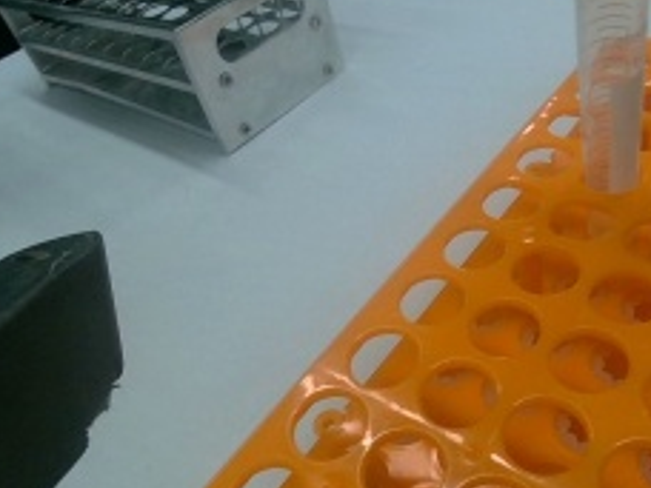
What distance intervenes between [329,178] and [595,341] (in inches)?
7.40

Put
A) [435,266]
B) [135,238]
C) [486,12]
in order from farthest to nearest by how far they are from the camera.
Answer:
[486,12]
[135,238]
[435,266]

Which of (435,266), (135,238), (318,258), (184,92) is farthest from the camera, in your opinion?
(184,92)

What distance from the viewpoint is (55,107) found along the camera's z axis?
1.570ft

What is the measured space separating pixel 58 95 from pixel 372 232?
1.087ft

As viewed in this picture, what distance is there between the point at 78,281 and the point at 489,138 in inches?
9.97

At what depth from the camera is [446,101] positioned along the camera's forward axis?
337 mm

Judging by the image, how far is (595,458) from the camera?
0.403 ft

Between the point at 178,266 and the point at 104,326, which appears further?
the point at 178,266

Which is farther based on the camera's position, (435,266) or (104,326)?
(435,266)

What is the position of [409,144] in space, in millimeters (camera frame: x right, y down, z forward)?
(43, -51, 316)

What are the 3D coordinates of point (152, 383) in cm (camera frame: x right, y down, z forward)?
(-6.6, 5.4, 24.4)

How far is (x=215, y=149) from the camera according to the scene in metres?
0.367

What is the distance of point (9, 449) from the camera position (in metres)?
0.069

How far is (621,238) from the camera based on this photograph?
6.47 inches

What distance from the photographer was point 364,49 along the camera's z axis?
41.2cm

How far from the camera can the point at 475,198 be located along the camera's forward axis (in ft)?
0.637

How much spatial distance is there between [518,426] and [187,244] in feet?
0.678

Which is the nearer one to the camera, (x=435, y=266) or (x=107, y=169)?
(x=435, y=266)

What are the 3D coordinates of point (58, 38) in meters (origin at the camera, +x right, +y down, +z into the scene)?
(-0.183, -0.142, 0.445)

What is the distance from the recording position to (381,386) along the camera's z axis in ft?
0.500

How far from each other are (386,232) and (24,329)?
0.208 metres
